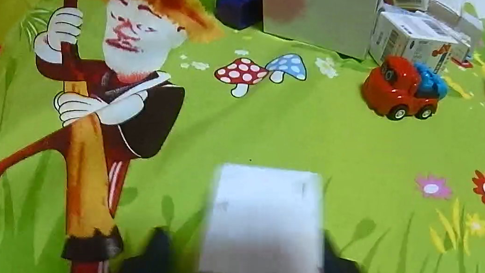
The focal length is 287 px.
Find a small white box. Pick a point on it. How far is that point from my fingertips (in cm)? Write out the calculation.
Where the fingertips would meet: pixel (238, 233), depth ≈ 13.1 cm
Small white box: pixel (264, 227), depth ≈ 9.3 cm
Ahead = object depth − fingertip depth = 9.3 − 13.1 = -3.8 cm
Right of the fingertips ≈ 0.9 cm
Down from the fingertips ≈ -1.2 cm
Total distance = √(ahead² + right² + down²) = √((-3.8)² + 0.9² + (-1.2)²) = 4.1 cm
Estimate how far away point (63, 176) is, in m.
0.11
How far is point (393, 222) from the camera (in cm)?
12.7
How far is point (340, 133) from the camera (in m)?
0.16
